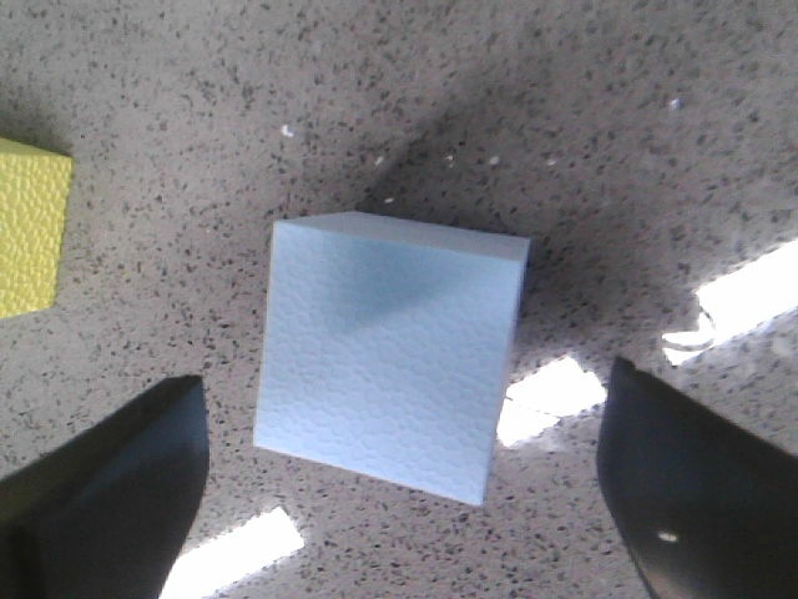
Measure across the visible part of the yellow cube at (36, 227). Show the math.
True size: about 6.1 cm
Opposite edges: (36, 147), (36, 310)
Size in pixels = 310 - 147 = 163 px
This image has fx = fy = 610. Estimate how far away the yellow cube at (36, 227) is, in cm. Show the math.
Distance = focal length * true size / size in pixels = 610 * 6.1 / 163 = 22.8 cm
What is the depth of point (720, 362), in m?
0.183
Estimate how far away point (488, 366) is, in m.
0.139
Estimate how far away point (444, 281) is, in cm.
13.9
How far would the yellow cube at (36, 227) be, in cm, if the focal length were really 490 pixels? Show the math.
Distance = focal length * true size / size in pixels = 490 * 6.1 / 163 = 18.3 cm
